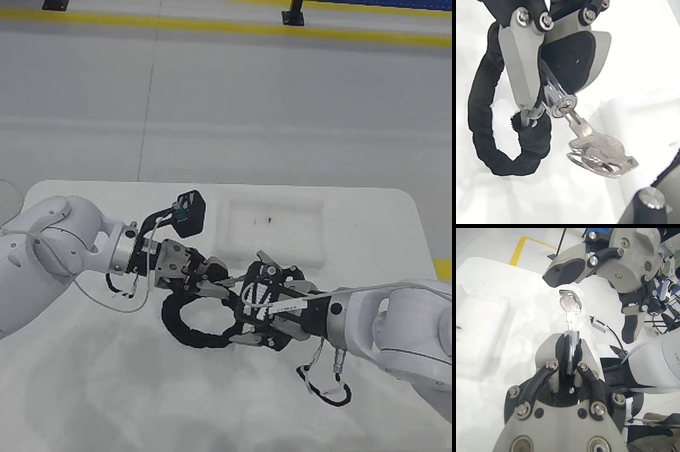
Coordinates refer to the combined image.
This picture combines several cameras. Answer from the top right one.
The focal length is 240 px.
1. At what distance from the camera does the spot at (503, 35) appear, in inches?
5.0 inches
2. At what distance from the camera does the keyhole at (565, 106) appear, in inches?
5.4 inches
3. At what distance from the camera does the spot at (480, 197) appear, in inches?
12.9 inches
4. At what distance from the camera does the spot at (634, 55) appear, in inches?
17.4 inches
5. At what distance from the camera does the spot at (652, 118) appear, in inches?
16.3 inches
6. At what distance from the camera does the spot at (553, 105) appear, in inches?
5.4 inches
